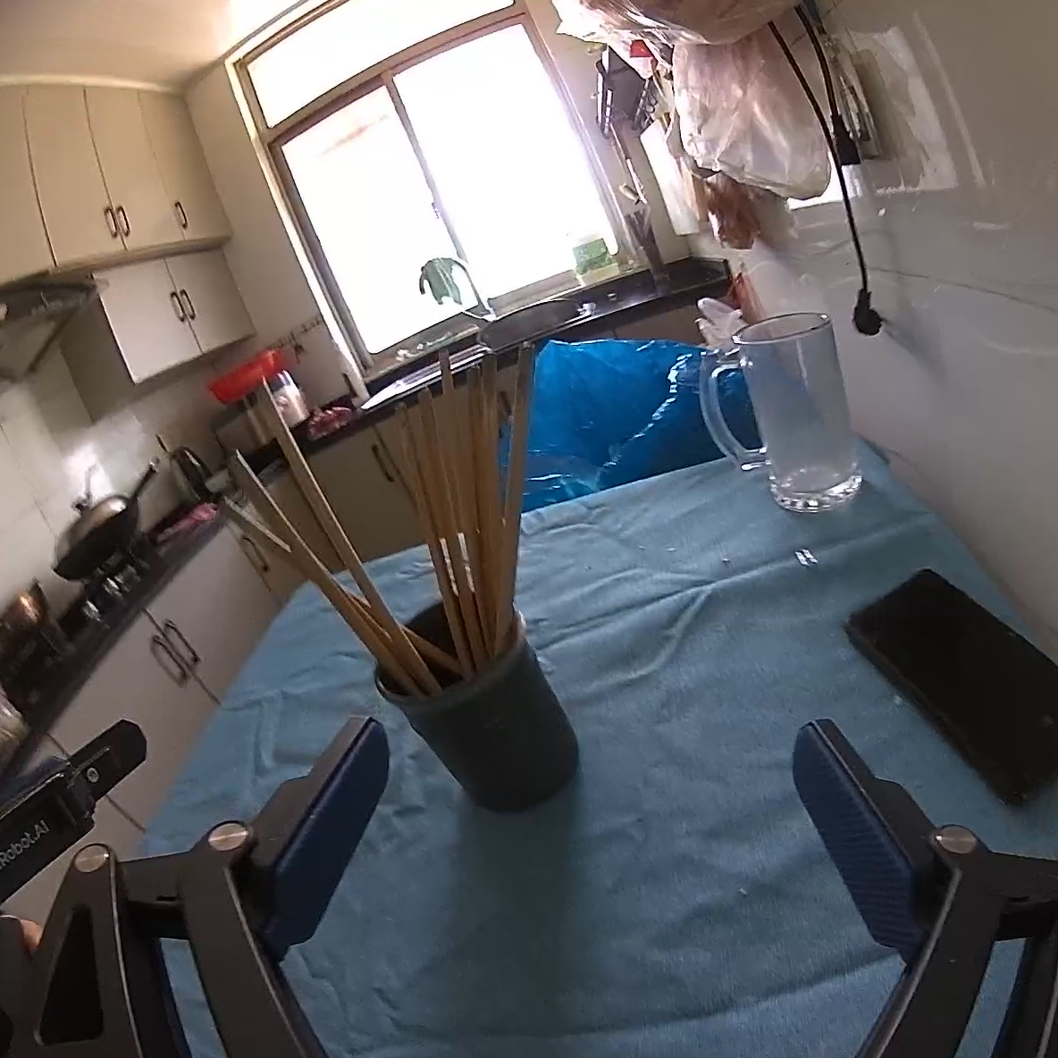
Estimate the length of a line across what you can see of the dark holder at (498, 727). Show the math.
Actual size ≈ 6.9 cm
Opposite edges: (430, 747), (553, 691)
Apparent size = √((553 - 430)² + (747 - 691)²) = 135 px
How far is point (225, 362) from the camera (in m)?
1.82
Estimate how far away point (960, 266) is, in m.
0.34
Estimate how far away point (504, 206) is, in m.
1.66
